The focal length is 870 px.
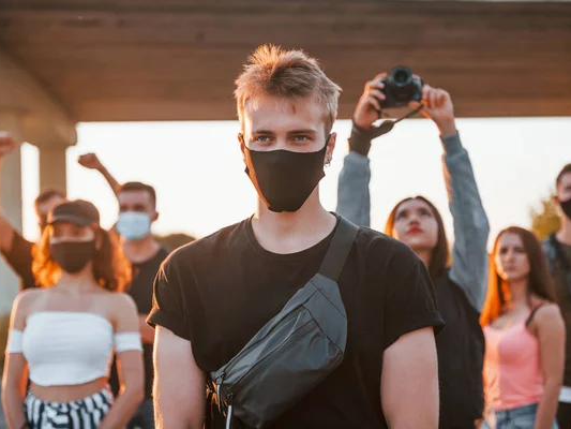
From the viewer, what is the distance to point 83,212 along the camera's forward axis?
4.50 meters

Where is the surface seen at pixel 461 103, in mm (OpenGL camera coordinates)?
(3892, 2456, -19348)

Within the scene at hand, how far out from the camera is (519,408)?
5035 mm

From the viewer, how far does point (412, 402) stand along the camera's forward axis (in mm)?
2300

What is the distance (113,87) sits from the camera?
56.2 feet

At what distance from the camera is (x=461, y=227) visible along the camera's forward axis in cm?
394

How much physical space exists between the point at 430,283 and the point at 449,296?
1.65m

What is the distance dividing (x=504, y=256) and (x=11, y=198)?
13.3 meters

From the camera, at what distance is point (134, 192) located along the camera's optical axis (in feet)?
20.7

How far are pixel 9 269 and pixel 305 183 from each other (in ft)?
51.9

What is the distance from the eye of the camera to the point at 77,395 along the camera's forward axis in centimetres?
423

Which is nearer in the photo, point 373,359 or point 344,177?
point 373,359

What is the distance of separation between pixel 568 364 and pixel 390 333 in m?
4.02

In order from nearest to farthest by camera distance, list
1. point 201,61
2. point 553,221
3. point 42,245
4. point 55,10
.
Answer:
point 42,245
point 55,10
point 201,61
point 553,221

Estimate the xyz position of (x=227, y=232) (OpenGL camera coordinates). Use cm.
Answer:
(-16, -5, -246)

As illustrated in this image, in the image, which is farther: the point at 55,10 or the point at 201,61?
the point at 201,61

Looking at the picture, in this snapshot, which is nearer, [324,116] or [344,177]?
[324,116]

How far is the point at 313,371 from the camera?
2.20 m

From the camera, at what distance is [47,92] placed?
693 inches

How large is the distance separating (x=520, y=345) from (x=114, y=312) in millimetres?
2352

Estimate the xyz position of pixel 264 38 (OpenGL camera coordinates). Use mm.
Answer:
(-348, 2863, -14196)

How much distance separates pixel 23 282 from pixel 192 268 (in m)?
3.45

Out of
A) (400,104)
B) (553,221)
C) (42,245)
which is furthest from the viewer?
(553,221)
